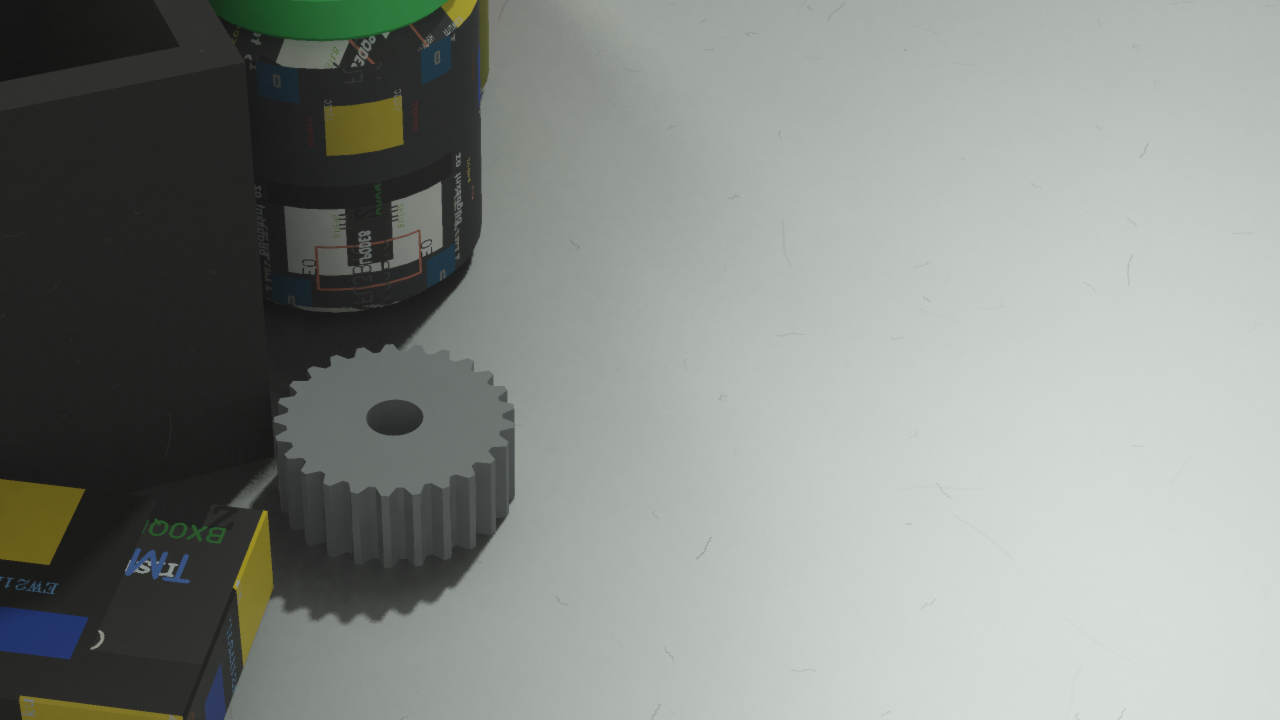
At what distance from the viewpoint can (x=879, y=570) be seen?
2.239 feet

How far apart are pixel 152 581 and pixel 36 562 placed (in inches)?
1.12

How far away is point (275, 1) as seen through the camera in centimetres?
69.8

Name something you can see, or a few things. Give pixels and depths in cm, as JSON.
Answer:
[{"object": "gear", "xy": [395, 455], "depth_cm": 67.6}]

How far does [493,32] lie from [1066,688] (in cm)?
32.9

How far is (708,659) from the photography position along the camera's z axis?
65.6 cm

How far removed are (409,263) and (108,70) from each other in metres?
0.14

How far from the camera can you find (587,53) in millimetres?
872

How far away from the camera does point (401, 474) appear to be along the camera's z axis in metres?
0.67

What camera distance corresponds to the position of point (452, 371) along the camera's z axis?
70.3 centimetres

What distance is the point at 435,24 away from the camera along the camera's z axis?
0.72m

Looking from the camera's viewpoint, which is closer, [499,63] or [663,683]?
[663,683]

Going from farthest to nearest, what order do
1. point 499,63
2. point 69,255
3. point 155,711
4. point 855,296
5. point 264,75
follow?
point 499,63, point 855,296, point 264,75, point 69,255, point 155,711

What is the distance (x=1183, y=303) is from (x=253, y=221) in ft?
0.89

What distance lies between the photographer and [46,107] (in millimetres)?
623

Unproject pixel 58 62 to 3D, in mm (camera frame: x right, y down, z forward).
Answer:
(-172, -88, 811)

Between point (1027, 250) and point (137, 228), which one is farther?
point (1027, 250)

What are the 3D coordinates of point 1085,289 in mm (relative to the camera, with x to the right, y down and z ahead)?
(127, -20, 778)
